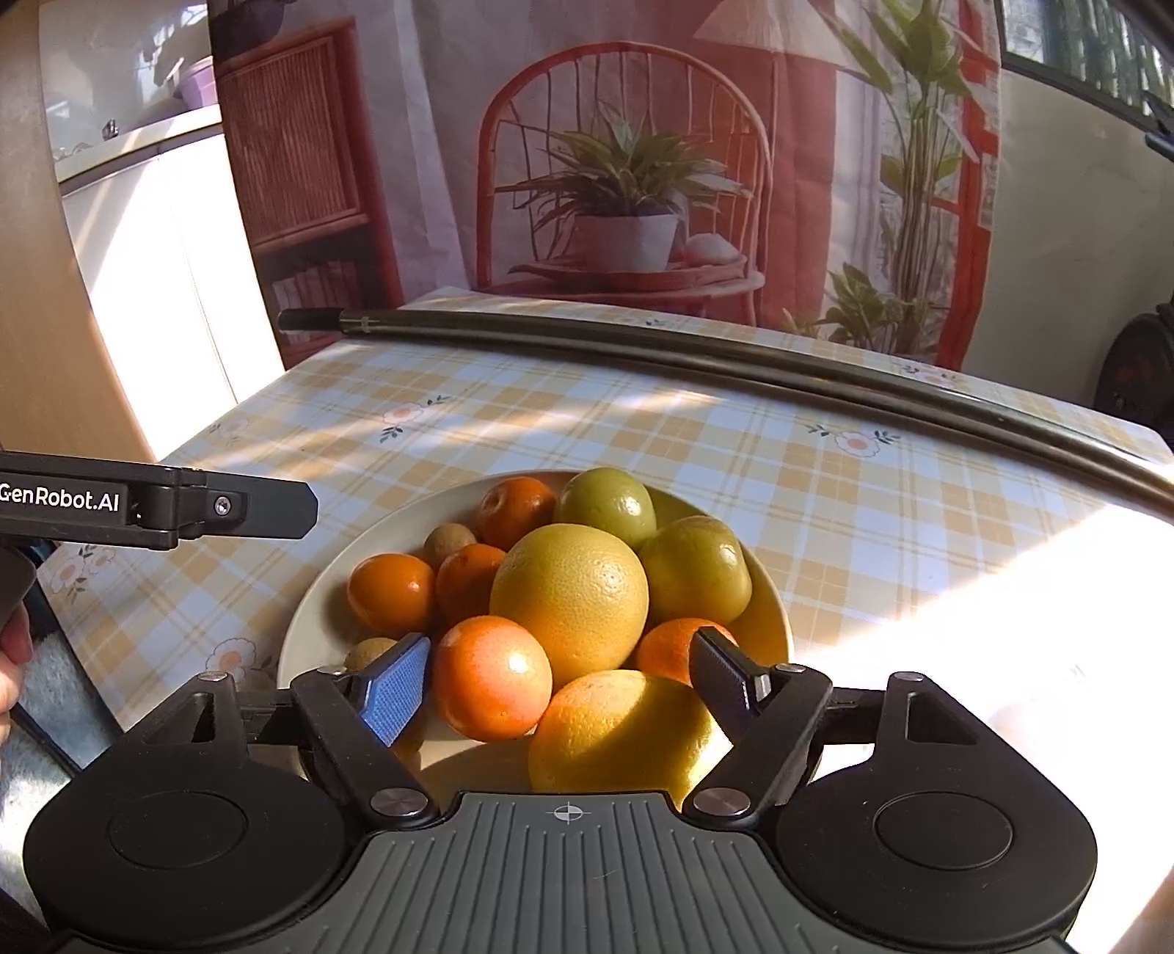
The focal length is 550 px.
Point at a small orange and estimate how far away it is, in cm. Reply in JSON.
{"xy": [491, 671], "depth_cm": 13.1}
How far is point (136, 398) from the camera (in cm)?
91.8
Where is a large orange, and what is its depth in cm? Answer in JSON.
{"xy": [389, 588], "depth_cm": 21.3}
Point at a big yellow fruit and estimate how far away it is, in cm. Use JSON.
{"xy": [572, 584], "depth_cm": 17.3}
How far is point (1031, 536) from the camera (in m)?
0.239
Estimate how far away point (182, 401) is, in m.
1.041
